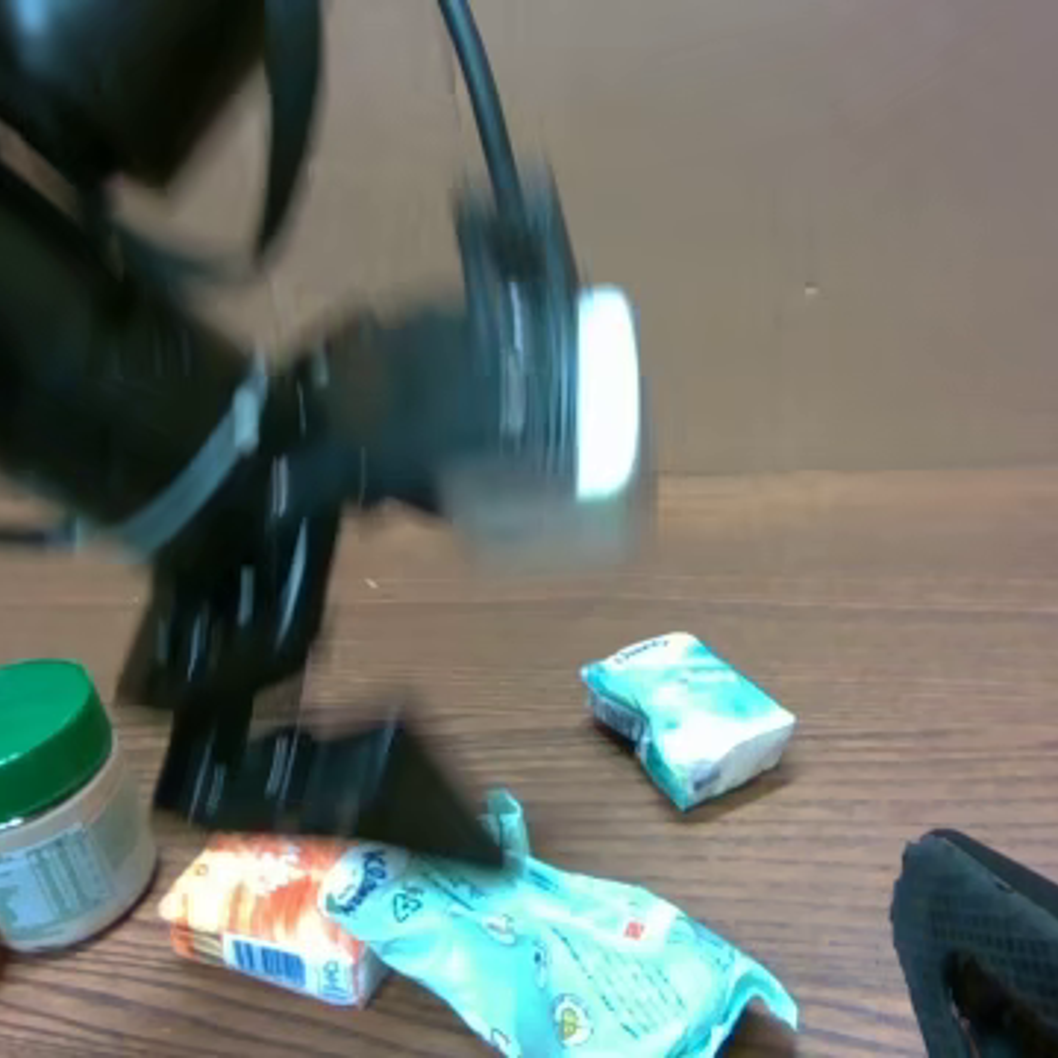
width of the packet at pixel (703, 724): 6.9 centimetres
the packet at pixel (703, 724) depth: 34.7 centimetres
